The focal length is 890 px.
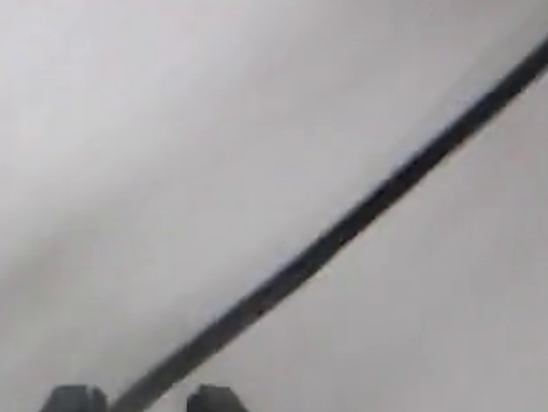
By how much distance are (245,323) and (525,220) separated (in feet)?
0.318

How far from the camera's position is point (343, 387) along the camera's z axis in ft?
0.909

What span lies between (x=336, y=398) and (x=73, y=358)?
0.081 metres

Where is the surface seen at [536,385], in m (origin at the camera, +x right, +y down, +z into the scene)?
(0.082, 0.057, 0.296)

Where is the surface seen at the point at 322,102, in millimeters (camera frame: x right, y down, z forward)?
(15, -32, 285)

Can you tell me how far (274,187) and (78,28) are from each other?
0.251ft

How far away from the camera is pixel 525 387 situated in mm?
295

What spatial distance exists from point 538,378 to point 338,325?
6.8cm

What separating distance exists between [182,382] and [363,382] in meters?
0.057

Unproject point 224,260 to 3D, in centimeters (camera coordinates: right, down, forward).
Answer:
(-1.5, 1.7, 27.1)

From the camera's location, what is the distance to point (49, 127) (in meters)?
0.260

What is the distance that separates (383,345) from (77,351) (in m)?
0.095

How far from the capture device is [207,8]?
0.910 feet

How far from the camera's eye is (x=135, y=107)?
268mm

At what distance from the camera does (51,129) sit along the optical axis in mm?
260

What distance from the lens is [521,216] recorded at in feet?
0.983

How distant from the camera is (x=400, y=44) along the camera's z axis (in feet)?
0.965

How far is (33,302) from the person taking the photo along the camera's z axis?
254mm
